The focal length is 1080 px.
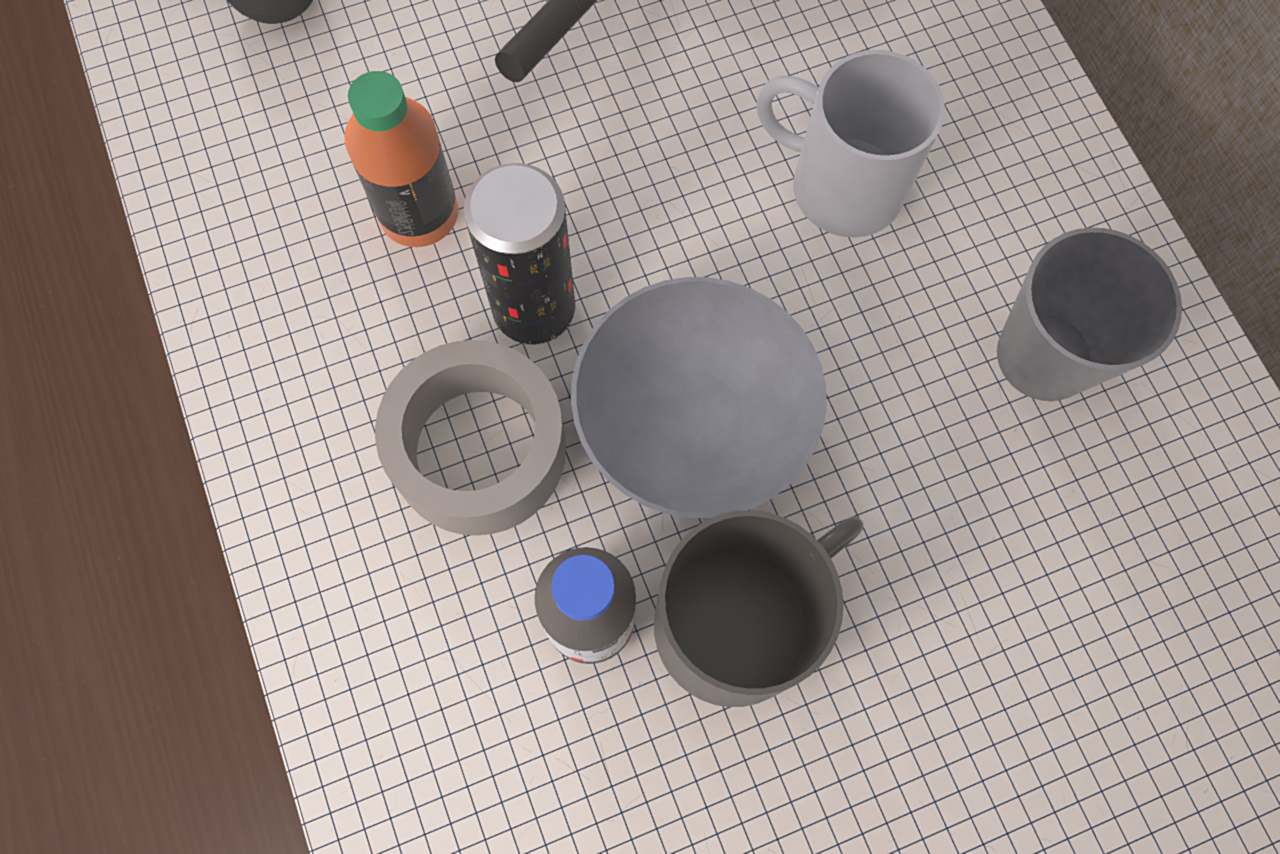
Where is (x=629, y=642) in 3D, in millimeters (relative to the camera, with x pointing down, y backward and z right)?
(125, -628, -6)

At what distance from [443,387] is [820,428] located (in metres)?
0.224

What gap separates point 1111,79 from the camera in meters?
0.872

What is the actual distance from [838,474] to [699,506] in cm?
9.5

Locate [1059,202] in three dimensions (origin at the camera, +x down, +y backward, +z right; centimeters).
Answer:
(-14.9, -72.0, 27.9)

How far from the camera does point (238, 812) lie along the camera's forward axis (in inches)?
48.15

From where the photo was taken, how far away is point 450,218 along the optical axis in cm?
69.6

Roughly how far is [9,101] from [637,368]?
127.4 cm

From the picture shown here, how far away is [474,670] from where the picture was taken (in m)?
0.622

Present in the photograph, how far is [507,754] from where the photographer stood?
1.995 feet

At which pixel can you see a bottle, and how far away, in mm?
(586,604), 519 mm

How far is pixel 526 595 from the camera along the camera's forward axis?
2.085ft

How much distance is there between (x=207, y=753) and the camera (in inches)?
48.89

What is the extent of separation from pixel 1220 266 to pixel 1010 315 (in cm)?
29.3

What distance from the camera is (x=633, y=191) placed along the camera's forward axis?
2.355 feet

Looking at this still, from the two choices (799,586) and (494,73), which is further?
(494,73)

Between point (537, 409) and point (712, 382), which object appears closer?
point (537, 409)

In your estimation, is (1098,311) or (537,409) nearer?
(537,409)
